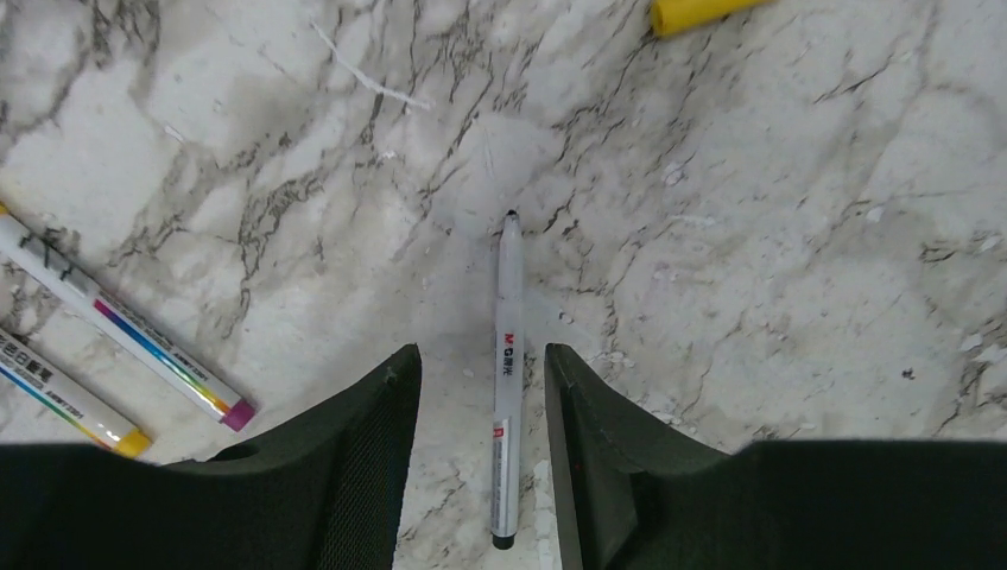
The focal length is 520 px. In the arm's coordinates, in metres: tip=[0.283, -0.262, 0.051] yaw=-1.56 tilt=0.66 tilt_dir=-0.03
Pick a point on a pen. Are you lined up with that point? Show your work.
Pen: at (30, 252)
Going straight down, the gripper lands at: (483, 322)
Gap right in the image ≈ -0.143 m
Gap up in the image ≈ 0.027 m
Image right, in the arm's axes = (cos(yaw), sin(yaw)) = (cos(-1.56), sin(-1.56)) = (0.011, -1.000)
Image up, in the arm's axes = (-sin(yaw), cos(yaw)) = (1.000, 0.011)
Move = gap right * image right + gap up * image up = -0.143 * (0.011, -1.000) + 0.027 * (1.000, 0.011) = (0.025, 0.143) m
Goal = tip + move = (0.283, -0.262) + (0.025, 0.143) = (0.308, -0.119) m
Distance to move = sqrt(0.025^2 + 0.143^2) = 0.145 m
Lined up (within 0.02 m)? 0.145 >= 0.02, so no
